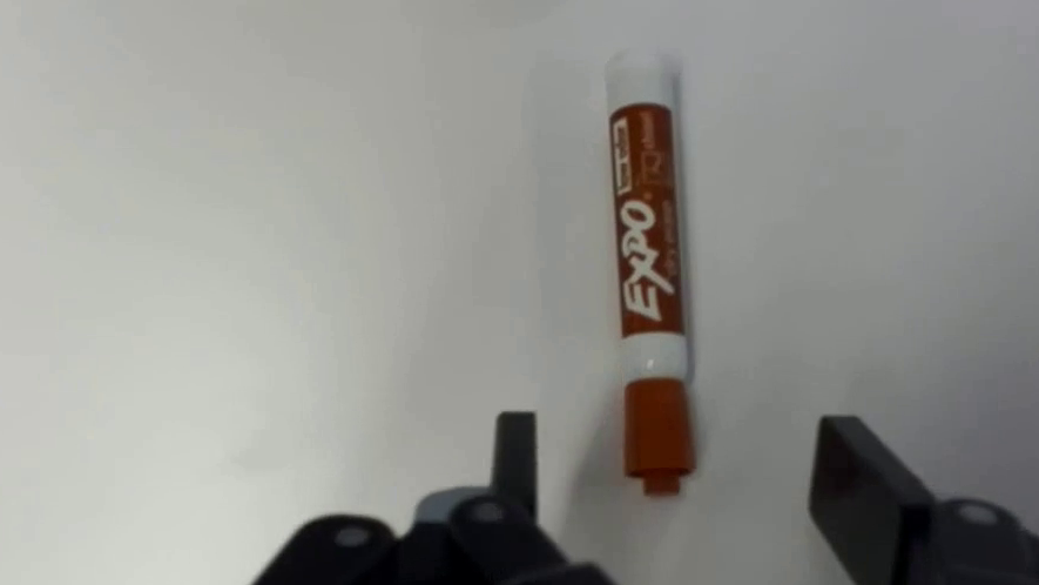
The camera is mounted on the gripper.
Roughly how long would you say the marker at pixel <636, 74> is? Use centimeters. 12.5
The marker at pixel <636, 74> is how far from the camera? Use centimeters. 24.3
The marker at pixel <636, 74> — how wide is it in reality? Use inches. 0.6
